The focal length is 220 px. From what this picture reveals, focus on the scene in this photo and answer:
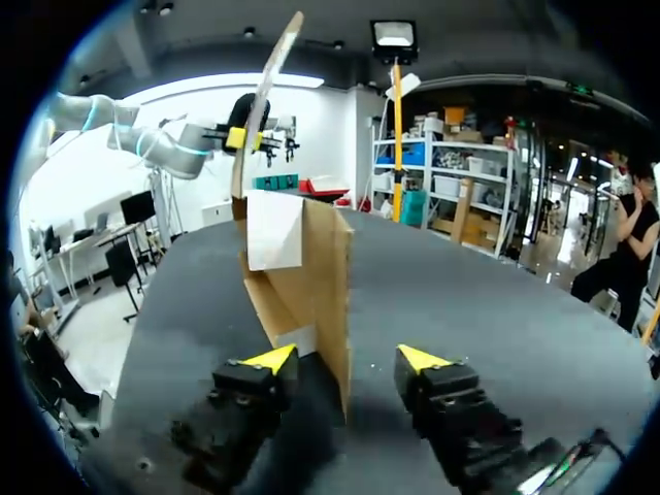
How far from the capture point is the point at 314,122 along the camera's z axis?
2918mm

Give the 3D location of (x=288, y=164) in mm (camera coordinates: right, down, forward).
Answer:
(-869, -1534, 2966)

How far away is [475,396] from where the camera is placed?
0.061m

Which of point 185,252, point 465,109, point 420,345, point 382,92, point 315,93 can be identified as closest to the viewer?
point 420,345

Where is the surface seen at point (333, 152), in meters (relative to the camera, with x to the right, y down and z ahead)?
(-0.195, -1.909, 3.299)

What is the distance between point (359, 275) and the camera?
343mm

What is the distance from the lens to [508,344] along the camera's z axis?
0.184 metres

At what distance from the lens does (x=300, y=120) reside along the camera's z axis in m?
2.793

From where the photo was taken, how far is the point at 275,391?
77mm

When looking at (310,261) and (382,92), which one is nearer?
(310,261)

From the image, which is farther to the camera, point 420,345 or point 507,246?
point 507,246

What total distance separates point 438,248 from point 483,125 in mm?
2366

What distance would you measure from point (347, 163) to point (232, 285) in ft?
12.084

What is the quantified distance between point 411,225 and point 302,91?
277.0 centimetres

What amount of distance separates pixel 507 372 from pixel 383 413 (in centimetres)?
13.5

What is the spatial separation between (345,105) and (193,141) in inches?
147.38

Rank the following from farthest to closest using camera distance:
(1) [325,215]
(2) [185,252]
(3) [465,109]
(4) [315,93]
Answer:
(4) [315,93]
(3) [465,109]
(2) [185,252]
(1) [325,215]

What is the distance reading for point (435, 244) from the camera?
500mm

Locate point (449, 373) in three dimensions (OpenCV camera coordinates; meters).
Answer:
(0.042, 0.044, 0.072)

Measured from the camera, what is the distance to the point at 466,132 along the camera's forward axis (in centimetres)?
186.4

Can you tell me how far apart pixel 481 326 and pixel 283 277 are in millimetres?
244

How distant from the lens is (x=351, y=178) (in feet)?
11.674

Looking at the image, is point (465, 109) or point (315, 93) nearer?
point (465, 109)
